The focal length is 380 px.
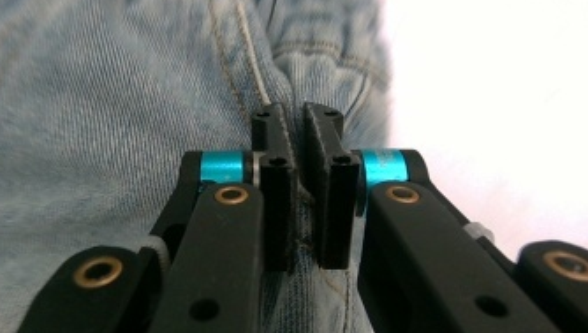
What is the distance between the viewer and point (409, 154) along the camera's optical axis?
0.315ft

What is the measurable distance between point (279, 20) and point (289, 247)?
0.335ft

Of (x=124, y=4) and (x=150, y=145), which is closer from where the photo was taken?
(x=150, y=145)

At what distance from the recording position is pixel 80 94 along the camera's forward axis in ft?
0.44

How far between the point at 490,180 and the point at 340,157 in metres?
0.08

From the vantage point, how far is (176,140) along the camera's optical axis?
12.5 cm

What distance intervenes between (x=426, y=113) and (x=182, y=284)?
12.1cm

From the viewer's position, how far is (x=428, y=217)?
0.07 metres

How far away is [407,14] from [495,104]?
0.05 metres

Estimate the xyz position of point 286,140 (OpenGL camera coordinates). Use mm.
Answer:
(-2, 7, -98)

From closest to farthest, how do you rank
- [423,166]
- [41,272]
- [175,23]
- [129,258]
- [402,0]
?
1. [129,258]
2. [423,166]
3. [41,272]
4. [175,23]
5. [402,0]

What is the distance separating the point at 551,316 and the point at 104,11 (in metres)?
0.17

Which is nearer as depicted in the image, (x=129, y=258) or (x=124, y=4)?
(x=129, y=258)

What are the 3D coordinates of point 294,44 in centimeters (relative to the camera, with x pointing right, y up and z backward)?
(0.0, 4.8, -14.9)

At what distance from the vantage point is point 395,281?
0.234ft

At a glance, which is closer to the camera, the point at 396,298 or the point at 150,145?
the point at 396,298

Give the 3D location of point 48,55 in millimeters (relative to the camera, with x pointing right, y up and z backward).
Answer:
(-96, 43, -141)

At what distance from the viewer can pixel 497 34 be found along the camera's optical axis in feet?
0.55

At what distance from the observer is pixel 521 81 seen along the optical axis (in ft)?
0.52

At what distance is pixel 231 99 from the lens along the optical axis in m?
0.14

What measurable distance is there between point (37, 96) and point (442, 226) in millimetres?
145

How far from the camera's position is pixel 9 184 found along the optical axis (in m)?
0.13

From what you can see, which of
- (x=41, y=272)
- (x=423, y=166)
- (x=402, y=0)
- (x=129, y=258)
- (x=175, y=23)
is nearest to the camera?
(x=129, y=258)
